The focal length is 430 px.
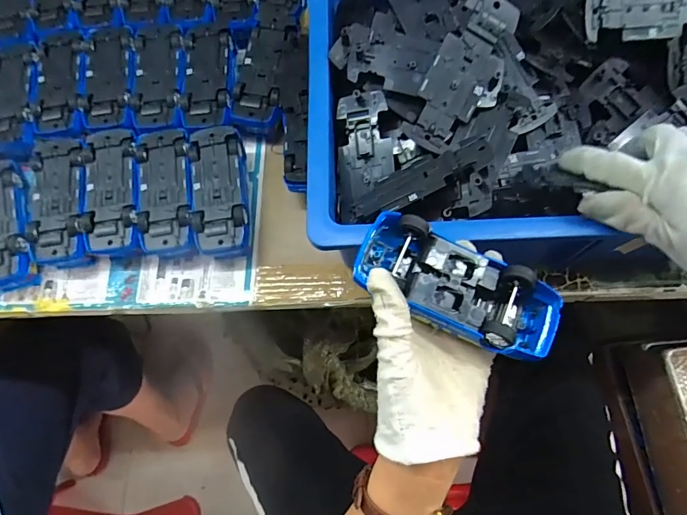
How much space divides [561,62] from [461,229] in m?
0.169

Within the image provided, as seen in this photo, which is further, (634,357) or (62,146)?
(634,357)

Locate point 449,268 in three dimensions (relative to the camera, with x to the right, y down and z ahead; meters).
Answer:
(0.068, 0.008, 0.266)

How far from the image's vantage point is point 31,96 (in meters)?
0.491

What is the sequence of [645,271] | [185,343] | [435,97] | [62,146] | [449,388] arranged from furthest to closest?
[185,343]
[62,146]
[645,271]
[435,97]
[449,388]

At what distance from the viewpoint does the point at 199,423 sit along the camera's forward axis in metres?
1.071

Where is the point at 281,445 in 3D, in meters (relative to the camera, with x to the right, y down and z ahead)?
(-0.092, 0.285, 0.623)

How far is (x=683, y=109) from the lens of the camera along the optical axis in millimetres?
370

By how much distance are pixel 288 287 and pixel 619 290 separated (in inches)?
12.87

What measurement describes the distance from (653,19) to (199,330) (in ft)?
3.432

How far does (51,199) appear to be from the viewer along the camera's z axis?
444 millimetres

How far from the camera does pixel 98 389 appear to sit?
2.376 ft

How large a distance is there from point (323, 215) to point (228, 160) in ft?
0.517

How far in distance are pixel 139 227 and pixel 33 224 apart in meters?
0.105

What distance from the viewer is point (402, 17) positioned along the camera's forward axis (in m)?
0.392

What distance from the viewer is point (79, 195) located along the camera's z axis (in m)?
0.443

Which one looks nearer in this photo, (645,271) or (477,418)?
(477,418)

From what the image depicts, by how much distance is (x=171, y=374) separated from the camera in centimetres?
106.5

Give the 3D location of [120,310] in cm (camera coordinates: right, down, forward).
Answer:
(-22.1, 5.5, 43.7)

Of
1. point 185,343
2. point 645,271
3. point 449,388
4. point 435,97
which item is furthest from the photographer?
point 185,343

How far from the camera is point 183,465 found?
1.021m

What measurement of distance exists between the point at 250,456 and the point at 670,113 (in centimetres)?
65.3

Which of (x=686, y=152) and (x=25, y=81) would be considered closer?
(x=686, y=152)
